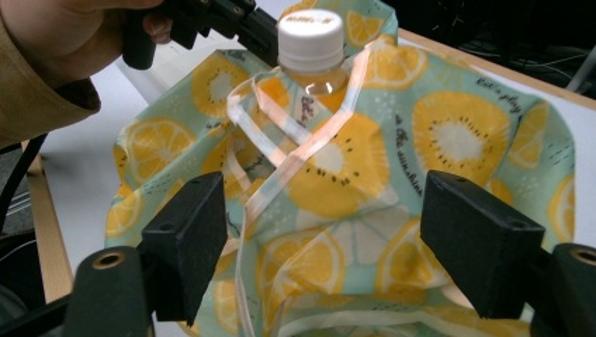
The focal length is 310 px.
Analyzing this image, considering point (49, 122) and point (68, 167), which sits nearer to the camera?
point (49, 122)

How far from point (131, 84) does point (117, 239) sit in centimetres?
29.0

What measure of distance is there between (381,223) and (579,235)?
0.211 m

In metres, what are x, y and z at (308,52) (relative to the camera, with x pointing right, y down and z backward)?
(0.005, -0.052, -0.137)

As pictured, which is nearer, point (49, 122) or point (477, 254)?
point (477, 254)

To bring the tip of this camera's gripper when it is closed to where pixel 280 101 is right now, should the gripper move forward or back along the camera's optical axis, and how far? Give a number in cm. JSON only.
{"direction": "forward", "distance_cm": 4.2}

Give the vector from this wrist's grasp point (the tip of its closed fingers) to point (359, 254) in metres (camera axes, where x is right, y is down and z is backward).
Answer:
(0.019, 0.032, -0.025)

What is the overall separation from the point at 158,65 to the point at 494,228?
1.595ft

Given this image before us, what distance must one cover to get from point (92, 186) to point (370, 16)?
0.959 feet

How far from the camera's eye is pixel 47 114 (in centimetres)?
24.7

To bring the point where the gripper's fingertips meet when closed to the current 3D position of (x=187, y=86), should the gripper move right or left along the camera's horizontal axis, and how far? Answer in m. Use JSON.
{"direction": "left", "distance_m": 0.092}

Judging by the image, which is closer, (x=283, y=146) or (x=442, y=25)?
(x=283, y=146)

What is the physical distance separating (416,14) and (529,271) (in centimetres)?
176.0

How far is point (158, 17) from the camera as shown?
0.225 metres

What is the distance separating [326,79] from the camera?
0.147 meters

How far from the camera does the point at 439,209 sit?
3.53 inches

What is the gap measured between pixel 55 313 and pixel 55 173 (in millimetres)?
328

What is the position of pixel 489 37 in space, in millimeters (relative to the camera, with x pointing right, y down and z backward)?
(1146, -781, -1805)

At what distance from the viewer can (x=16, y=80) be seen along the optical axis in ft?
0.722

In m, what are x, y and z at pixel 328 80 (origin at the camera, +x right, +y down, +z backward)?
(0.015, -0.042, -0.148)

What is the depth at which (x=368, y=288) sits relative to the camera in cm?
13.6

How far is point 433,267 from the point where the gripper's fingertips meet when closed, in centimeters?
5.9

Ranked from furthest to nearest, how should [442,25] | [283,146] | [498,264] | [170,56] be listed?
[442,25]
[170,56]
[283,146]
[498,264]

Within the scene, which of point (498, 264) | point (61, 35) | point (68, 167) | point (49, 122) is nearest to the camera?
point (498, 264)

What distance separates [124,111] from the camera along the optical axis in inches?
14.89

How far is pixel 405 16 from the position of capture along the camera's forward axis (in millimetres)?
1560

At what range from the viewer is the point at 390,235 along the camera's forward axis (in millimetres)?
135
